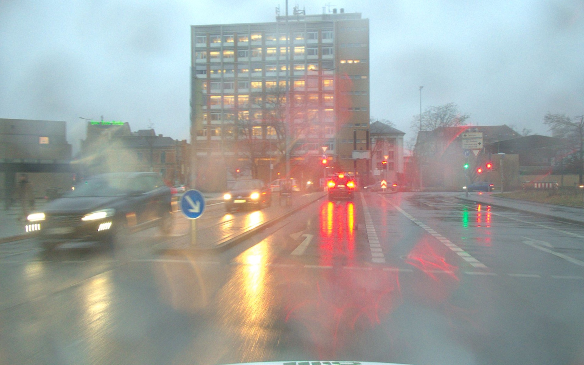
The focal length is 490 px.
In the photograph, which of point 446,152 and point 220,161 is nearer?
point 220,161

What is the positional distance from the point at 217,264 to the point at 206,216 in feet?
3.22

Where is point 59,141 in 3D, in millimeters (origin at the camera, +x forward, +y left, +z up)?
(51916, 25113, 3796)

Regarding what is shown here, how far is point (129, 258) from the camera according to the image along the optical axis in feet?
32.5

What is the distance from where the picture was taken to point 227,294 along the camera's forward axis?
1018 centimetres

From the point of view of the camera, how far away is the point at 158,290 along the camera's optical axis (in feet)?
32.8

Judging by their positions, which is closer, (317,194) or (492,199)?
(492,199)

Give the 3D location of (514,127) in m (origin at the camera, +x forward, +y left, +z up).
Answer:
(40.43, -17.91, 4.11)

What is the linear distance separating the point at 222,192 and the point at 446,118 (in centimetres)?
3523

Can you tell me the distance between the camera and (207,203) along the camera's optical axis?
10.3 m

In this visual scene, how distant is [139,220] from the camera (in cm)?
1000

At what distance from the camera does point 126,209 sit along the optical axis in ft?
33.0

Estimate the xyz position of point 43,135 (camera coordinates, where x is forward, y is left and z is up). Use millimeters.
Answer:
(51215, 26455, 4367)

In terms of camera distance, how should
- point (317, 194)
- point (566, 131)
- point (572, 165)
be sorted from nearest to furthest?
point (317, 194) < point (566, 131) < point (572, 165)

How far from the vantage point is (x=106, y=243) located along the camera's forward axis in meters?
9.89

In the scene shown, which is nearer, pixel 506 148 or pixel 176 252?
pixel 176 252

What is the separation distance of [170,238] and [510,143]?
36687mm

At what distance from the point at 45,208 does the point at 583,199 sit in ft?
90.4

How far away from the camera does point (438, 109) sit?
42.2m

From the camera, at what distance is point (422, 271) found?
8.27 meters

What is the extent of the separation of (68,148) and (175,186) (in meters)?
38.3

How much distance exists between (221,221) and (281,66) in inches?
133

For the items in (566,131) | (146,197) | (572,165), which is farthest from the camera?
(572,165)
